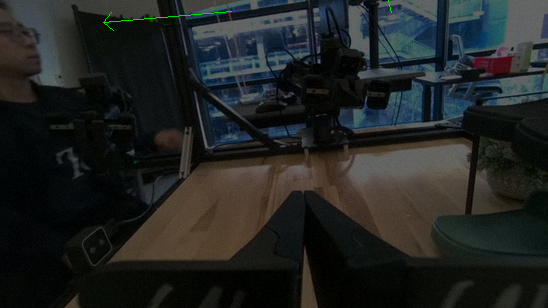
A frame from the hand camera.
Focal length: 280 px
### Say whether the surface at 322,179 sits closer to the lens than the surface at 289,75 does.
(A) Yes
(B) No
(A)

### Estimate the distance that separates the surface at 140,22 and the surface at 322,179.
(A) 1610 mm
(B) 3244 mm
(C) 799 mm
(B)

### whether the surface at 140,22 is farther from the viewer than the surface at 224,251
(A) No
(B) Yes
(B)

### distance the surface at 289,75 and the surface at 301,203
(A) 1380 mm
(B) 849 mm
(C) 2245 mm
(B)

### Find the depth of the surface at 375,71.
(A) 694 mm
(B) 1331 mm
(B)

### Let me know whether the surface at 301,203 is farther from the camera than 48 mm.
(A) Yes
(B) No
(A)

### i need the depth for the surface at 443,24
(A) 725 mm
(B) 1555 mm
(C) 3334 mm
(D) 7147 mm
(C)

